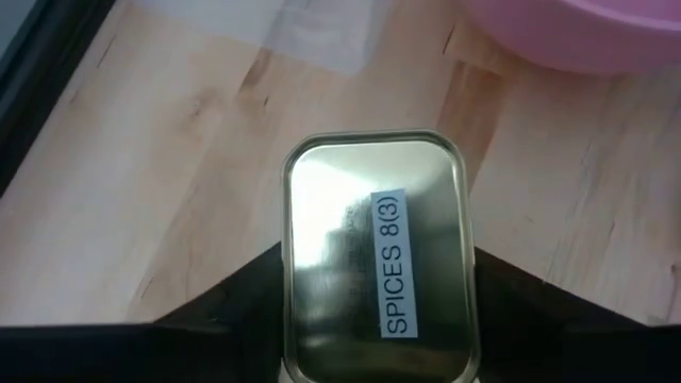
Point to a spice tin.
x=379, y=265
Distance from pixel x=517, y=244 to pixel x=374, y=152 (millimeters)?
approximately 109 mm
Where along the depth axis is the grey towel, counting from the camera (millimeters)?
not in view
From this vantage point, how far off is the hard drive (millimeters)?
not in the image
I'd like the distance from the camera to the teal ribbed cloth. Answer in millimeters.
teal ribbed cloth not found
